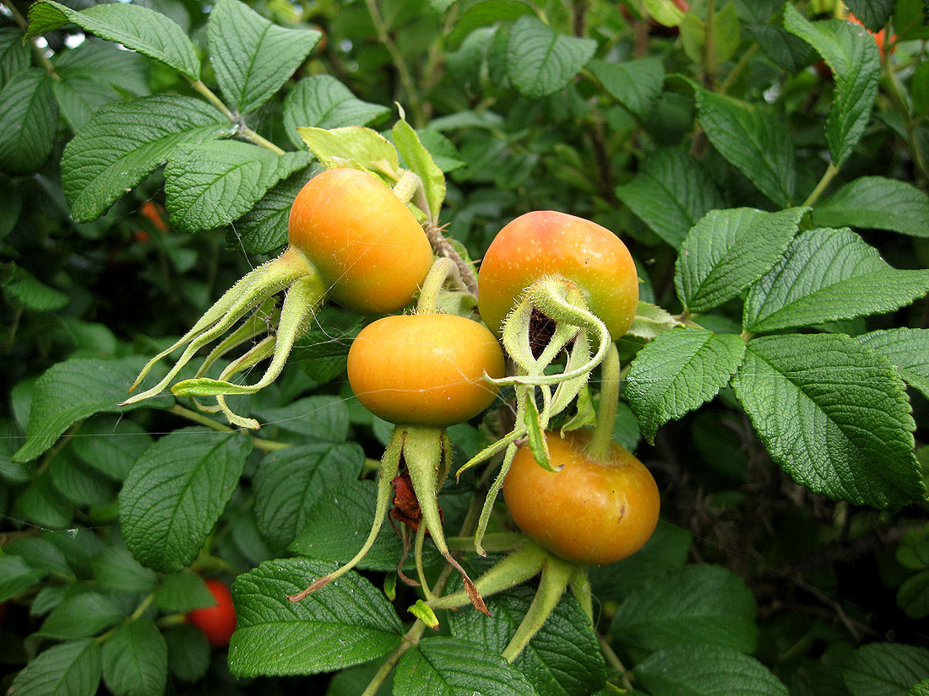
In the actual world, the red fruit in background at (215, 615) is how far from the stem at (605, 406) in centimeters? Leave out the unit. -> 15.2
Which is farther away in this picture, the stem at (605, 406) or the red fruit in background at (215, 615)? -> red fruit in background
How far away from the viewer does the glossy fruit skin at (584, 500) sit in centimeters? Leave out the unit. -> 12.7
